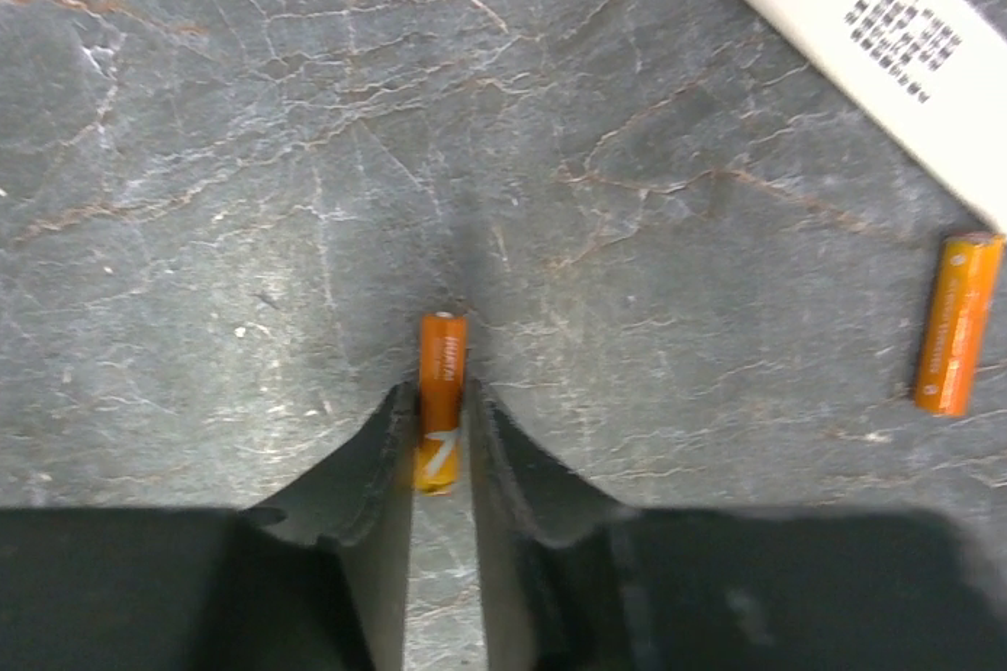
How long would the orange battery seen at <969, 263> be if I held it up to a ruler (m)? 0.042 meters
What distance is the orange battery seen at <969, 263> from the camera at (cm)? 14.1 centimeters
